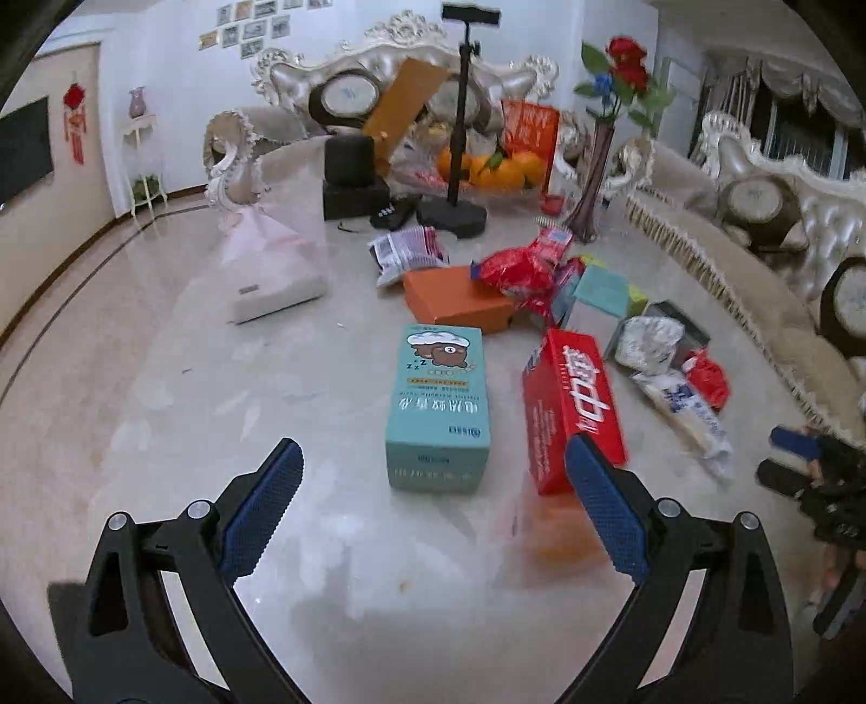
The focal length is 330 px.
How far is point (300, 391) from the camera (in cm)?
21.3
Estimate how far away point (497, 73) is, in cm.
138.4
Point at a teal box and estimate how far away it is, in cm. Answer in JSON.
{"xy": [440, 406], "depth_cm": 15.2}
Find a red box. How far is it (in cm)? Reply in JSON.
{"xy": [569, 406], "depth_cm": 15.8}
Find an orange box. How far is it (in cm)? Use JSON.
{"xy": [460, 298], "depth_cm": 25.8}
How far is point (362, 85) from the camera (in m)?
1.25
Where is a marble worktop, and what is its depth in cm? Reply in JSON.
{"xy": [163, 434], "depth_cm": 16.8}
